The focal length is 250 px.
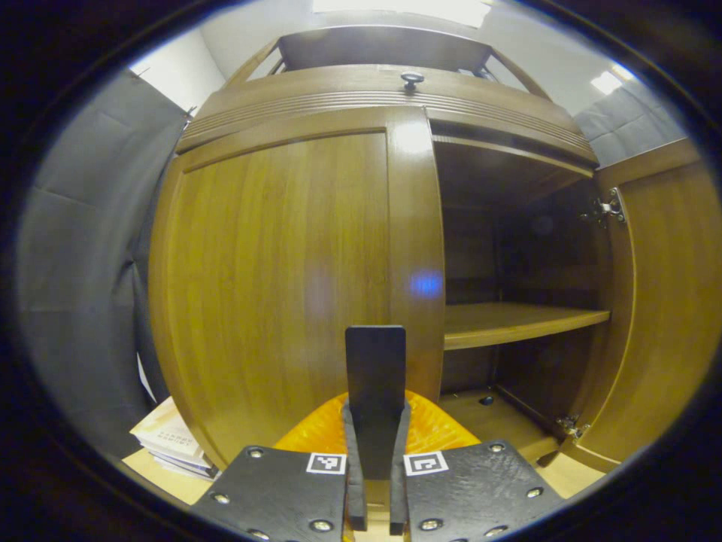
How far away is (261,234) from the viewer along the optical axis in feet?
0.587

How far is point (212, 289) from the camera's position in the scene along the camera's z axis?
0.598 feet

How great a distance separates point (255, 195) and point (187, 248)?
9.3 cm

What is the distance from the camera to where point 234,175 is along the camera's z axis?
0.606ft

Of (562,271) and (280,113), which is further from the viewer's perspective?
(562,271)

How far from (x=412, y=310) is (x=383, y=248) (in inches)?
2.01

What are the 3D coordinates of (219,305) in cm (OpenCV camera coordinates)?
(-12.2, 3.3, 18.1)

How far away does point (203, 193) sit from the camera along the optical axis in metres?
0.190

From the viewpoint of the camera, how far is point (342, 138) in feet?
0.556

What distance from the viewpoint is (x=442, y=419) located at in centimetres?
9.3

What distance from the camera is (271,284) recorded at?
176mm

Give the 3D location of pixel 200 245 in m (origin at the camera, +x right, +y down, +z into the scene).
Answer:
(-0.149, -0.028, 0.187)

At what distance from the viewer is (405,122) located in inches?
6.15

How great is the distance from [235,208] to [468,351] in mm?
592

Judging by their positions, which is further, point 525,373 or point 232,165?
point 525,373

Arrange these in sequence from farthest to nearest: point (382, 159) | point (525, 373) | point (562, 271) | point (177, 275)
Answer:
point (525, 373) > point (562, 271) > point (177, 275) > point (382, 159)

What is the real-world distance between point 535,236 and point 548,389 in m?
0.358

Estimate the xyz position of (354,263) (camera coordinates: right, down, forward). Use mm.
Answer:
(-4, -6, 165)

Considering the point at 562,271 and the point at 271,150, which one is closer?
the point at 271,150

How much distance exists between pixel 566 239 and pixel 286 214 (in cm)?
42.7

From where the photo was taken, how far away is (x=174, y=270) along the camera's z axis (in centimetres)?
19.1

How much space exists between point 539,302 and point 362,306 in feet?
1.350

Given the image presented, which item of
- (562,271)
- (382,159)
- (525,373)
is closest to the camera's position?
(382,159)
